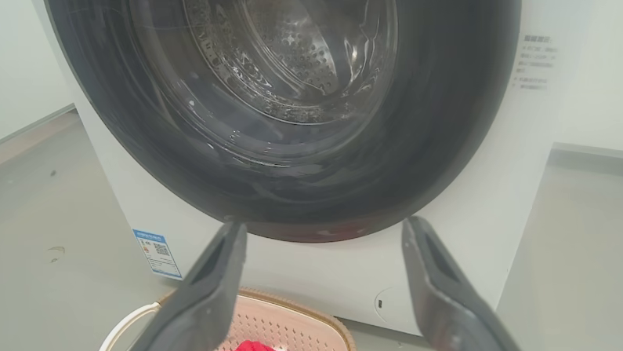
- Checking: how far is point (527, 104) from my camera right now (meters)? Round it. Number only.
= 0.32
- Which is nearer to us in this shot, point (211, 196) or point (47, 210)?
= point (211, 196)
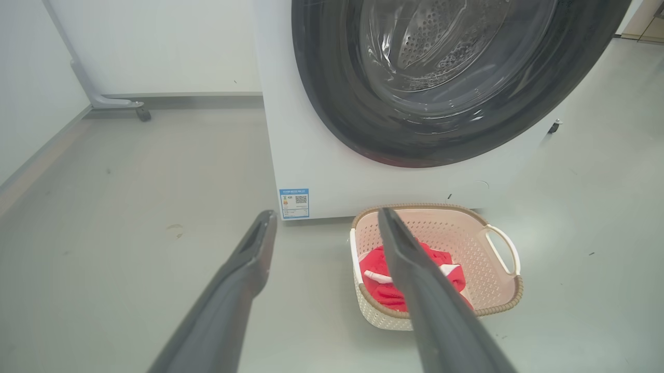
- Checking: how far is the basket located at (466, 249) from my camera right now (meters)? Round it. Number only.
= 0.57
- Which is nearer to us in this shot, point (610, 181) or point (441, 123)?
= point (441, 123)
